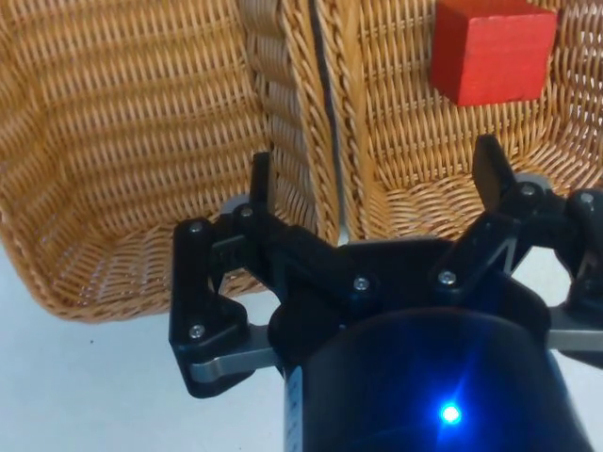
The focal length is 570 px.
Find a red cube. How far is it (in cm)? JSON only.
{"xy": [492, 49], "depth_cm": 31.9}
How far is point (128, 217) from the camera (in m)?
0.40
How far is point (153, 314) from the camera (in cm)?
38.2
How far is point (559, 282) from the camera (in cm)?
49.9
